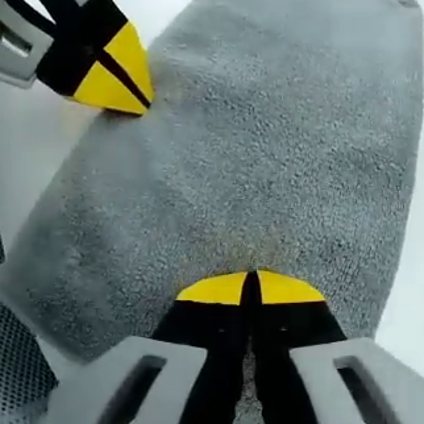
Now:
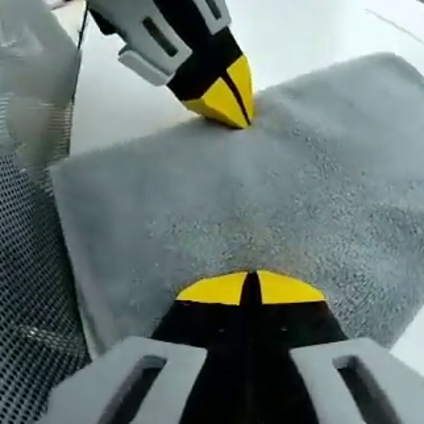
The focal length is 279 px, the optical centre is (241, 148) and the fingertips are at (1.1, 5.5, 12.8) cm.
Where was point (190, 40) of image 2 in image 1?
[49, 24]
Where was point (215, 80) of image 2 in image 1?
[90, 68]
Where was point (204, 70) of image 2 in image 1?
[80, 54]
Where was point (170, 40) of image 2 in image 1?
[21, 33]
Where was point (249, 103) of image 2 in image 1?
[143, 76]
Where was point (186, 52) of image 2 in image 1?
[45, 42]
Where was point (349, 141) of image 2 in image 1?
[272, 82]
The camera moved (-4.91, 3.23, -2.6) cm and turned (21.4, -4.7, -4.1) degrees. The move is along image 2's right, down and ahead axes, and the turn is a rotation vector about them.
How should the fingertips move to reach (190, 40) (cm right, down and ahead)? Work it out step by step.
Same point in image 1: (49, 24)
Lens distortion: too large to triangulate
Depth: about 15.8 cm
Right of the camera: about -3.1 cm
Down from the camera: about -6.6 cm
Offset = (right, down, depth) - fingertips = (-3.1, -6.6, 15.8) - (1.1, 5.5, 12.8) = (-4.2, -12.1, 3.0) cm
Between the fingers? no
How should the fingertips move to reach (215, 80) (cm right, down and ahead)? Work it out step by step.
Same point in image 1: (90, 68)
Lens distortion: too large to triangulate
Depth: about 16.5 cm
Right of the camera = (x - centre x) * depth / focal length = (215 - 241) * 16.5 / 279 = -1.5 cm
Down from the camera = (y - centre y) * depth / focal length = (80 - 148) * 16.5 / 279 = -4.0 cm
Offset = (right, down, depth) - fingertips = (-1.5, -4.0, 16.5) - (1.1, 5.5, 12.8) = (-2.6, -9.5, 3.7) cm
Between the fingers? no
